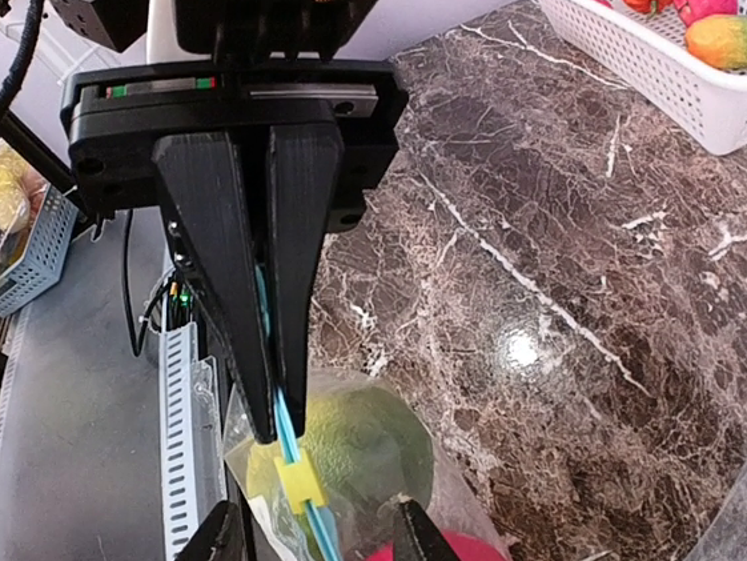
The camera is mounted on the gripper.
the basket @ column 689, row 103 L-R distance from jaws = 29.0 cm to the right
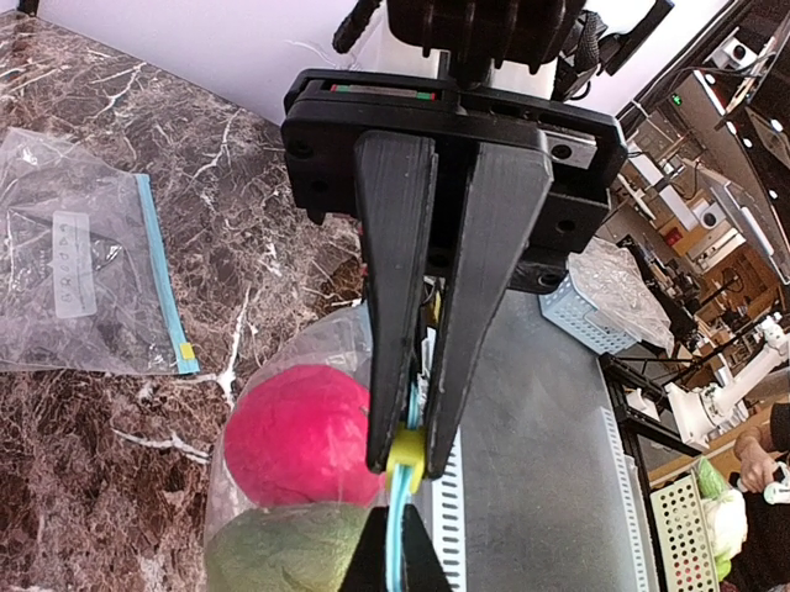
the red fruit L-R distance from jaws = 3.6 cm to the left
